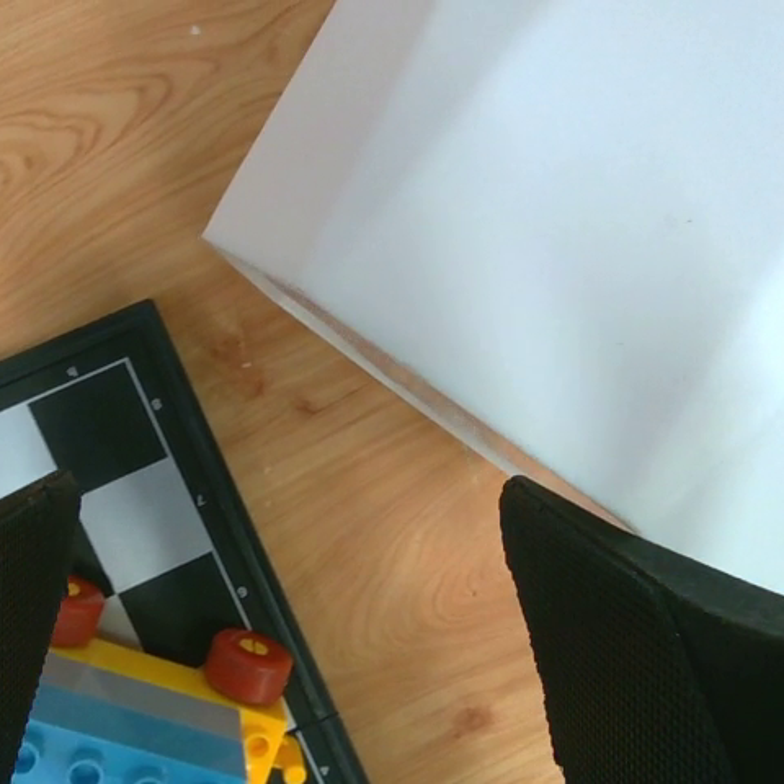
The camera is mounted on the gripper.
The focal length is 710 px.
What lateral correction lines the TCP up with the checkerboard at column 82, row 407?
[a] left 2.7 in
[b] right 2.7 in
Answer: [a] left 2.7 in
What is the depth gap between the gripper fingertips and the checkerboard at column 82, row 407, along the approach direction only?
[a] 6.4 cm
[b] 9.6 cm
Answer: [a] 6.4 cm
